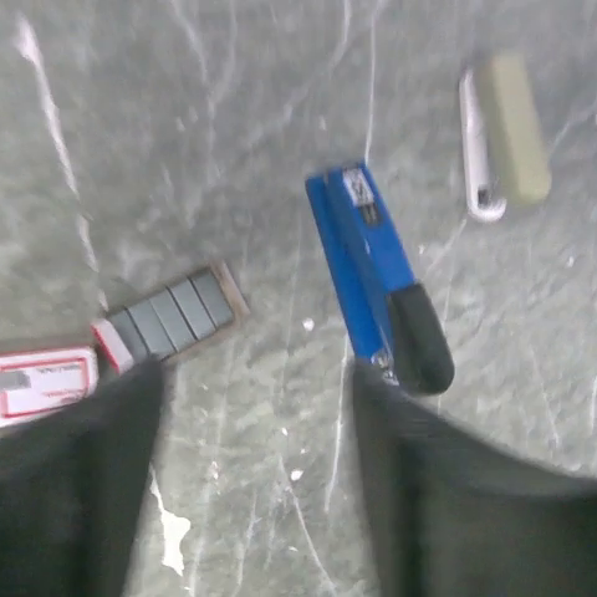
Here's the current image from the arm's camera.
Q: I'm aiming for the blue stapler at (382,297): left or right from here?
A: Confirmed: right.
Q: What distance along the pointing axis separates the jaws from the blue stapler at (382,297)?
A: Roughly 4.6 inches ahead of the tips.
